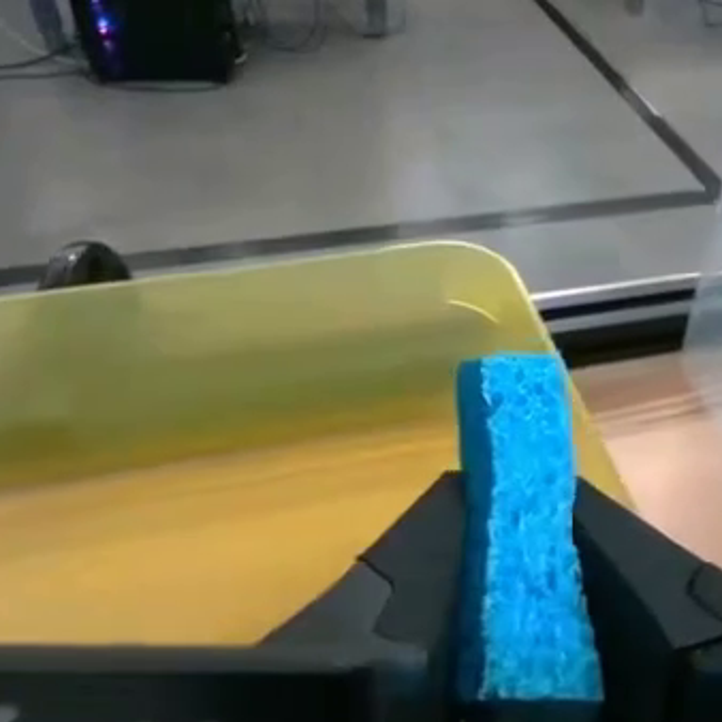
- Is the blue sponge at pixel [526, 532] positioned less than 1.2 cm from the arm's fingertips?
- No
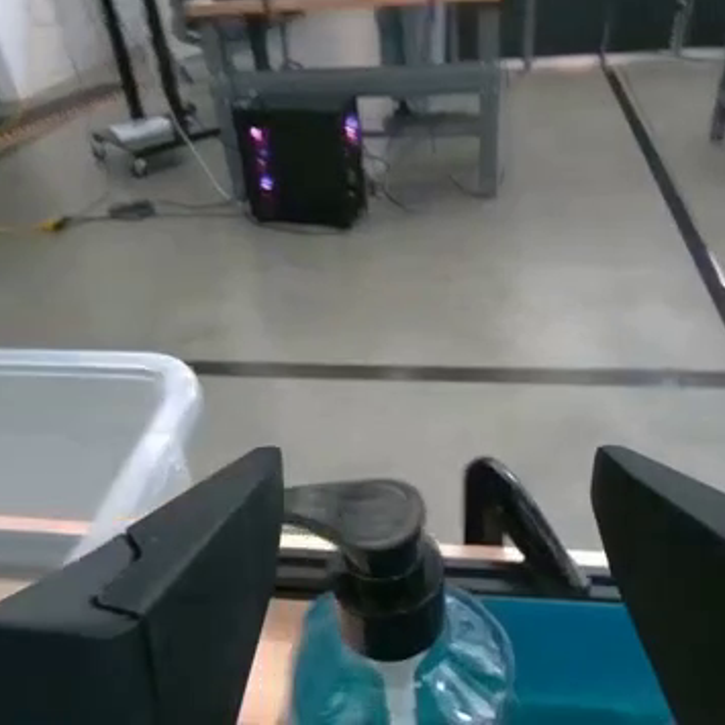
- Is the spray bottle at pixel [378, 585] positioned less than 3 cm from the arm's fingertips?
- No
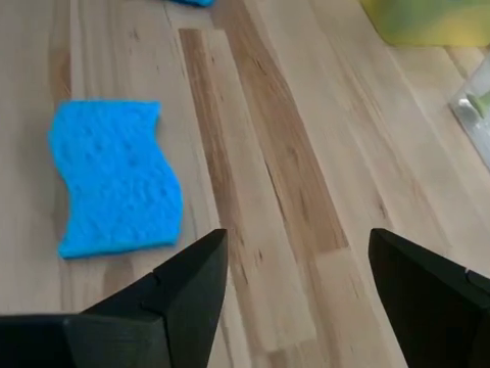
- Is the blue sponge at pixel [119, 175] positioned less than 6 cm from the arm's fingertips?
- No
